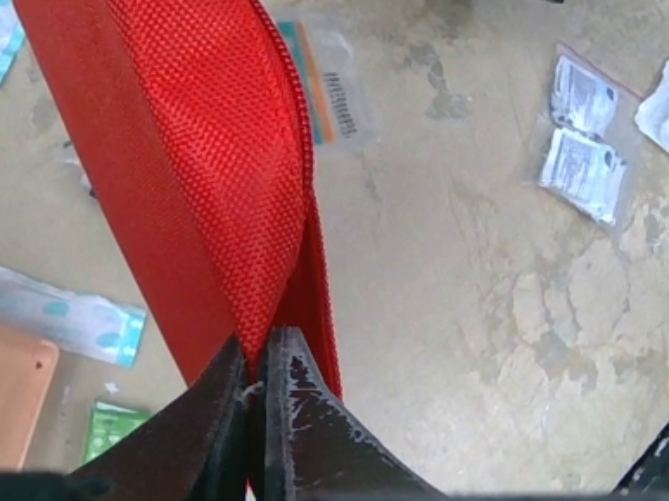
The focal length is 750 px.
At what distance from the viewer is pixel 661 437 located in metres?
0.48

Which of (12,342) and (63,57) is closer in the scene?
(63,57)

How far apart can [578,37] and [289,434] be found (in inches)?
20.13

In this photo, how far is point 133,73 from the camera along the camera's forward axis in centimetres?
13.3

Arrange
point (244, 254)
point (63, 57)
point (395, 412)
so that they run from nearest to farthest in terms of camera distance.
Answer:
point (244, 254) → point (63, 57) → point (395, 412)

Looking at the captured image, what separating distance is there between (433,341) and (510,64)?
0.20 meters

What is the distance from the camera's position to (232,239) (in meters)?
0.13

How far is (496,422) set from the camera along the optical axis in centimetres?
44.1

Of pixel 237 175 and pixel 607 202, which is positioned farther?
pixel 607 202

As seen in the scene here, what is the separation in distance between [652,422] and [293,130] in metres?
0.42

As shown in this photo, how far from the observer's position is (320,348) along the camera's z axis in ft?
0.50

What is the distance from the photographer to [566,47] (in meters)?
0.53

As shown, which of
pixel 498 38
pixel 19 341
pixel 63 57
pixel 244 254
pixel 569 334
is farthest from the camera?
pixel 498 38

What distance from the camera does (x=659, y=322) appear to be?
500 mm

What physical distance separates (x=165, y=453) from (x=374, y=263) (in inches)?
13.91

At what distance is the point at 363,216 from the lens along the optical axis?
0.44 metres

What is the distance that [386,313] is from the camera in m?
0.43

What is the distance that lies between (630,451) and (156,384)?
11.52 inches

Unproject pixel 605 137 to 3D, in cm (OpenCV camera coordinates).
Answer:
(18.9, -8.0, 52.2)

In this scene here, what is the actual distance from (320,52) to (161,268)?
33.0cm

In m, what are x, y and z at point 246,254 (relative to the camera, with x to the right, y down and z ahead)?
(-0.016, 0.001, 0.130)

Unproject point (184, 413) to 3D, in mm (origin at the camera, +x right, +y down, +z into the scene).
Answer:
(-20, 22, 101)

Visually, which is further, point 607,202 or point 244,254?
point 607,202
